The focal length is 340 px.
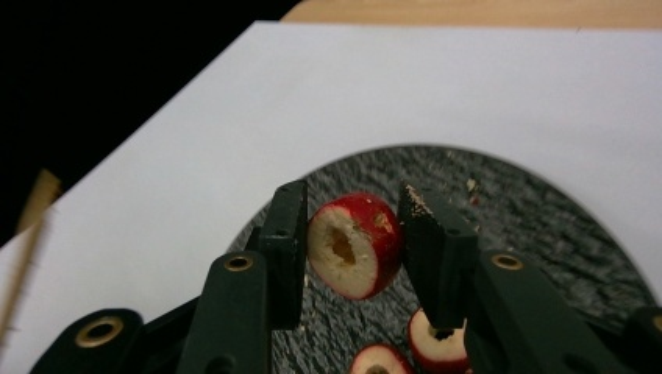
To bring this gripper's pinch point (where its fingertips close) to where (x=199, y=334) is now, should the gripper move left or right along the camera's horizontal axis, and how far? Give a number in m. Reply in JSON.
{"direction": "left", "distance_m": 0.028}

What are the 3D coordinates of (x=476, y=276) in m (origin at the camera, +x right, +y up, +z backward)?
(0.030, -0.018, -0.069)

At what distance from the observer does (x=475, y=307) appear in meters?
0.068

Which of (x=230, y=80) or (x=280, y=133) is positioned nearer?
(x=280, y=133)

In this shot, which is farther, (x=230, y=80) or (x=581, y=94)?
(x=230, y=80)

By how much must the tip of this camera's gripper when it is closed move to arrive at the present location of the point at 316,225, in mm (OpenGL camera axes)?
(-13, -5, 12)

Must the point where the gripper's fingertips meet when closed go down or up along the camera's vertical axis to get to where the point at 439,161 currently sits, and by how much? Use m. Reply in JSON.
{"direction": "up", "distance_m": 0.021}

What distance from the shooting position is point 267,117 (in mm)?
338

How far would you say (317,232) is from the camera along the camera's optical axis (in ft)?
0.330

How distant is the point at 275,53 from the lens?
42.0 centimetres

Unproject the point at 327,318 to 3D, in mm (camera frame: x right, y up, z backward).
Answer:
(-2, -69, -177)

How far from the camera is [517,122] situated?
216 millimetres

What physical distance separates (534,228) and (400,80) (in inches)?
6.98

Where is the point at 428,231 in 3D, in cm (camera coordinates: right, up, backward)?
(2.3, -1.1, -8.1)

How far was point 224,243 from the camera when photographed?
0.835ft

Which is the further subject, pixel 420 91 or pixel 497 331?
pixel 420 91

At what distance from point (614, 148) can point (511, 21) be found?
16.1 cm

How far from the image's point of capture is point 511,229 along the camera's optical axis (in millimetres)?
160

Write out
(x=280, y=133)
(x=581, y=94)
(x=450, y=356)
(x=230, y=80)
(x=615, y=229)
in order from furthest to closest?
1. (x=230, y=80)
2. (x=280, y=133)
3. (x=581, y=94)
4. (x=615, y=229)
5. (x=450, y=356)

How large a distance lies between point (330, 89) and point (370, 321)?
0.224m

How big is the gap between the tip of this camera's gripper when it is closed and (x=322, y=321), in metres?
0.092

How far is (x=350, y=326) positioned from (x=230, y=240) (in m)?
0.123

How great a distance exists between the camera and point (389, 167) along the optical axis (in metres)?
0.209

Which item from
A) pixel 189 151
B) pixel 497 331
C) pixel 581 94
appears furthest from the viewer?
pixel 189 151

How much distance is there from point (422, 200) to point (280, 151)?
22.3 cm

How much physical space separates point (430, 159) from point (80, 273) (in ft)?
1.047

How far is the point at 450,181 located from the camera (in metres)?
0.188
